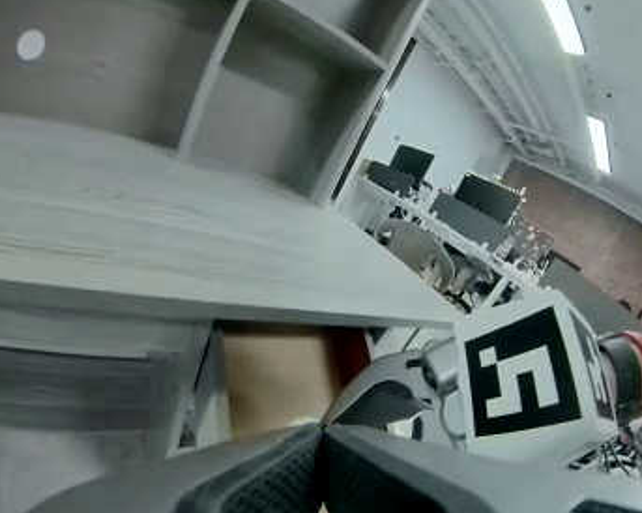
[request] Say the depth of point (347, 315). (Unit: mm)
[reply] About 192 millimetres from the camera.
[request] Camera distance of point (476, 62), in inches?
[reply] 110.2 inches or so.
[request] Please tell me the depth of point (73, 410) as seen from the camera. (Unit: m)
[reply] The camera is 0.349 metres from point (73, 410).
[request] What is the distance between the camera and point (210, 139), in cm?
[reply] Depth: 46.2 centimetres.
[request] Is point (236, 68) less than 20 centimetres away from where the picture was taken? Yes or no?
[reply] No.
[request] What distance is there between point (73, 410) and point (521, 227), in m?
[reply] 2.585 metres
